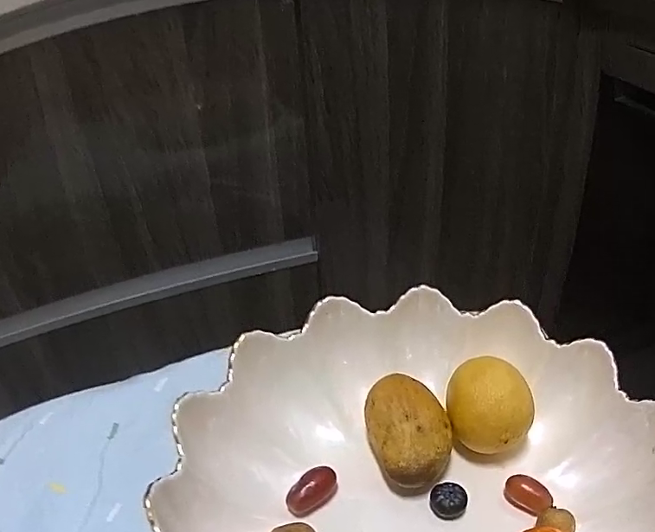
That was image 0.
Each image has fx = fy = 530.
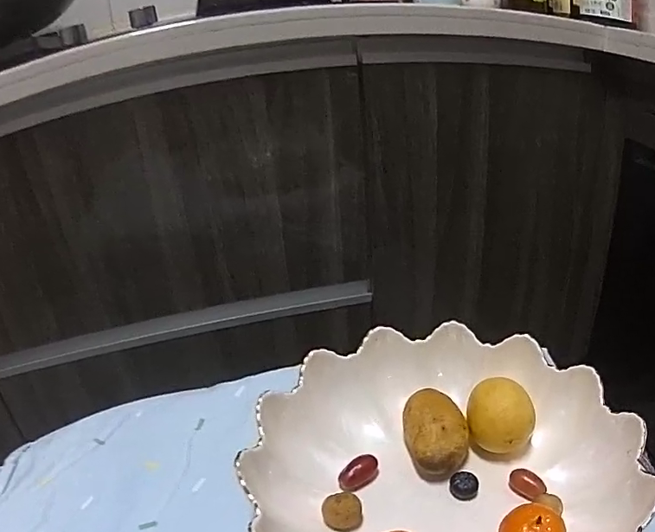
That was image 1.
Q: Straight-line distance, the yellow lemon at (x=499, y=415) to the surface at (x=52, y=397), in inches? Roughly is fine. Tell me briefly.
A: About 26 inches apart.
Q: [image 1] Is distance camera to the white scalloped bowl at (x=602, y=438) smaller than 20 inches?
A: yes
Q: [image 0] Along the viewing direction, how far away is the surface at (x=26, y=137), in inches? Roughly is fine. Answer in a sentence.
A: Its depth is about 19 inches.
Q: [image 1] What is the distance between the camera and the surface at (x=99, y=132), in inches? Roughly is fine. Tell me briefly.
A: Approximately 23 inches.
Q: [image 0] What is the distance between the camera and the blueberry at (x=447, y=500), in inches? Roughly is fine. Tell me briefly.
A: Estimated at 11 inches.
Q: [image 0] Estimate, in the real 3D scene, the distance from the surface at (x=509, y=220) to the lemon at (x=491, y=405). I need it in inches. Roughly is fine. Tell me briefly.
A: approx 21 inches
